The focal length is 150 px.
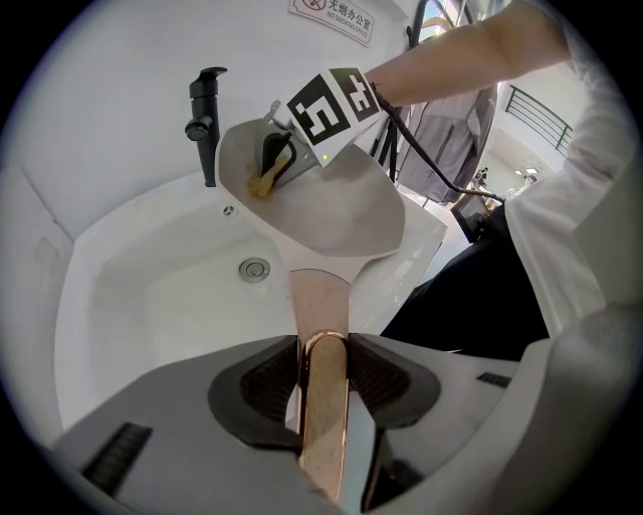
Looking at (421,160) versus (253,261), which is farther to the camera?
(421,160)

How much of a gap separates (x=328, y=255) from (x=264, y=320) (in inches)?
6.96

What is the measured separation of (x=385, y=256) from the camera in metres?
0.186

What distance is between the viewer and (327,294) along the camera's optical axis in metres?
0.116

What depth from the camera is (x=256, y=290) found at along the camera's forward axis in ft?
0.855

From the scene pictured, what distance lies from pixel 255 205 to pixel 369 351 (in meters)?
0.245

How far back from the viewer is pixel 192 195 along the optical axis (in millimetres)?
211

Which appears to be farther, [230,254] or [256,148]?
[230,254]

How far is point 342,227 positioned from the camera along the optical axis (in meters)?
0.284

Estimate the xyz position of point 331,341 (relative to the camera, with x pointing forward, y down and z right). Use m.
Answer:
(0.094, 0.057, 0.006)

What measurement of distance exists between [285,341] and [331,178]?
1.038 ft

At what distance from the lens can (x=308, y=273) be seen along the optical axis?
116mm

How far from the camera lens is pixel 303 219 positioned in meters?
0.269

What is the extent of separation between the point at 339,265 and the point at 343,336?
0.060 metres

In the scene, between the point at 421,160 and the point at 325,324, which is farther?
the point at 421,160

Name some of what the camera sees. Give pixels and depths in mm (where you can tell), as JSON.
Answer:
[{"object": "pan", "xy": [332, 202], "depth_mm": 301}, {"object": "white sink", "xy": [142, 293]}]

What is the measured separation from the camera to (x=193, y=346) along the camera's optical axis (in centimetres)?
18.0

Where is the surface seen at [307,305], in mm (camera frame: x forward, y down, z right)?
(109, 36, -11)
